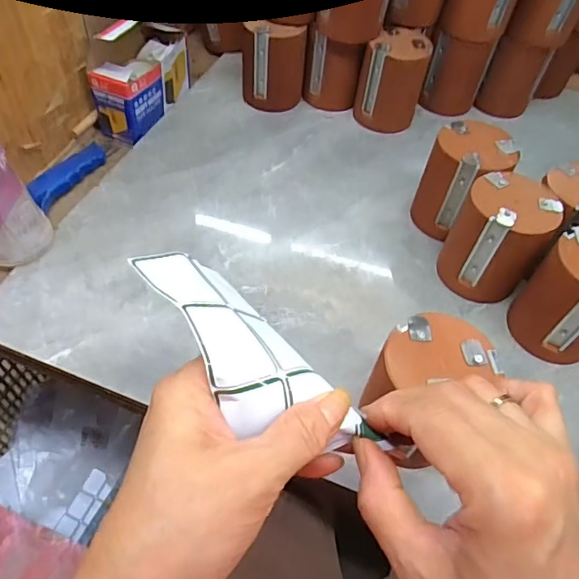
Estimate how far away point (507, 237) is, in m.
0.422
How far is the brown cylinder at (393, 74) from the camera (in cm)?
61.9
